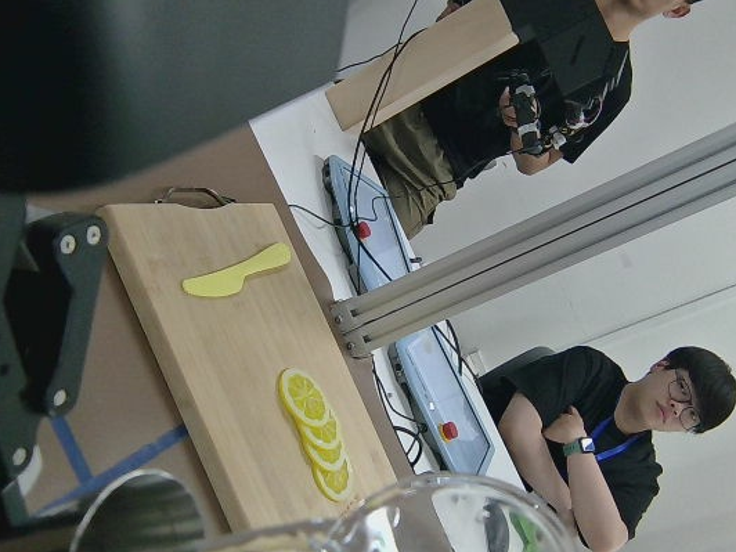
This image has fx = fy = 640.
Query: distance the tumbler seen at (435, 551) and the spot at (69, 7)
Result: 0.134 m.
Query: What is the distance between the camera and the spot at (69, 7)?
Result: 0.058 m.
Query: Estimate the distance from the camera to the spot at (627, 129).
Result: 2.334 m.
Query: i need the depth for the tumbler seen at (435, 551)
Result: 0.149 m.
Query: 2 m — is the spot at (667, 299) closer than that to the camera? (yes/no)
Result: No.
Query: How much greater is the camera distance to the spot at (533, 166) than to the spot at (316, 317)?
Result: 1.078 m.
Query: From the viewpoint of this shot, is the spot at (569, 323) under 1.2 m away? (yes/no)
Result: No.
